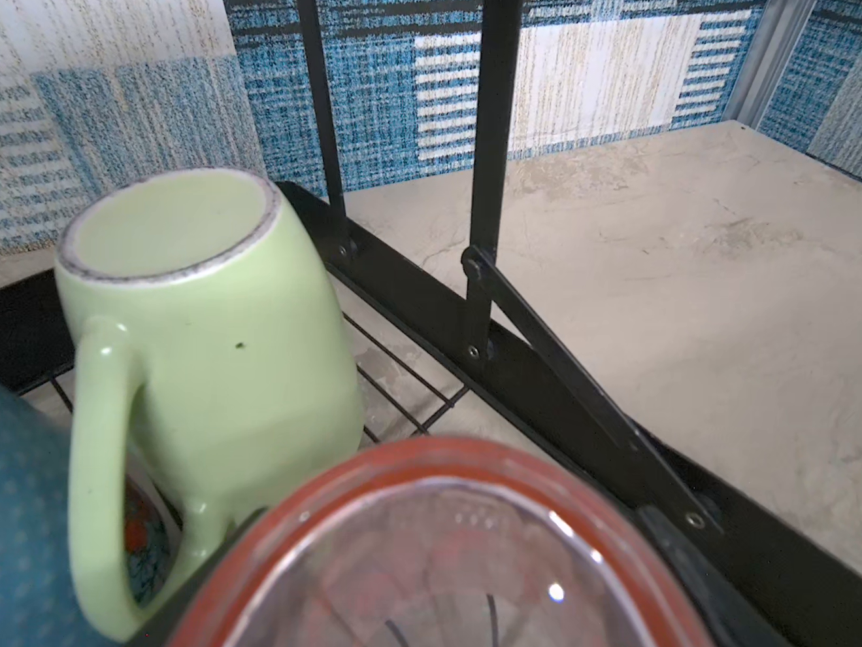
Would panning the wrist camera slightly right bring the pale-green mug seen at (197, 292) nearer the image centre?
no
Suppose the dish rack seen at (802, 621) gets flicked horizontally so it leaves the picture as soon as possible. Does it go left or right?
right
